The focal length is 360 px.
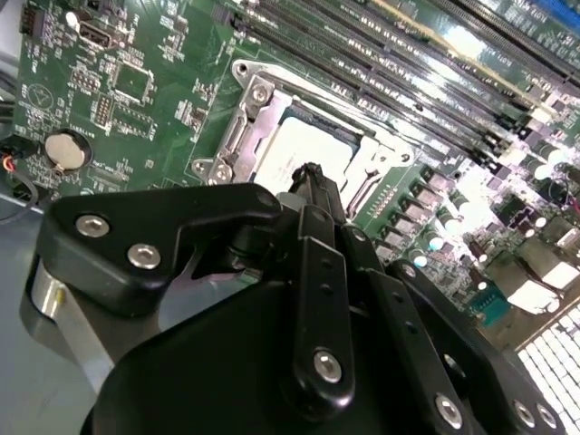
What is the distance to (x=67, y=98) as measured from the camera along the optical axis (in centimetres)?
18.0

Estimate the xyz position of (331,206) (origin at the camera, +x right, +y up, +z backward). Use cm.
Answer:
(1.7, 0.3, -14.1)

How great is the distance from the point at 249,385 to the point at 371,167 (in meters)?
0.148

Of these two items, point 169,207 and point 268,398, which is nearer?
point 268,398

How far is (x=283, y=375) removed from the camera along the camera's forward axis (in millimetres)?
65

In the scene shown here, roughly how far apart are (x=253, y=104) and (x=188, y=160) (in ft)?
0.161

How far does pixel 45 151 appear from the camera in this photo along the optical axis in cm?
19.0

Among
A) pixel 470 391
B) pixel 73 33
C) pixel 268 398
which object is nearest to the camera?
pixel 268 398

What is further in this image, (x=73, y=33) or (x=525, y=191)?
(x=525, y=191)

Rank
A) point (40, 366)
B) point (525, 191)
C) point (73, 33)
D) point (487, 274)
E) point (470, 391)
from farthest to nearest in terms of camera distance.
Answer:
point (487, 274) → point (525, 191) → point (73, 33) → point (40, 366) → point (470, 391)

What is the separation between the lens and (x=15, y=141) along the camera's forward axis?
7.23 inches

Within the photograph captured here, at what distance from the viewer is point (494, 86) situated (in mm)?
170

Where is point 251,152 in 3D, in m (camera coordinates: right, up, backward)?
(-0.019, 0.032, -0.185)

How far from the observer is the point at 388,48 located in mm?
162

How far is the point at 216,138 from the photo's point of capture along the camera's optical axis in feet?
0.619

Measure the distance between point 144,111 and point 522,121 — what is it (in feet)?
0.606

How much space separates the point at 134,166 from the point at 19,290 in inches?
3.17

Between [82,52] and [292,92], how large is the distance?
101 millimetres

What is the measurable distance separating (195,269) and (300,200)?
0.168ft

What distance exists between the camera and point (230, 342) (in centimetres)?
7.0

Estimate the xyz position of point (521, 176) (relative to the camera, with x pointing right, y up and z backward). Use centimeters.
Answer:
(12.9, 2.1, -19.7)

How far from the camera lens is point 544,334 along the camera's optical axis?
20.3 centimetres

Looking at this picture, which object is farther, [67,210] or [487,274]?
[487,274]
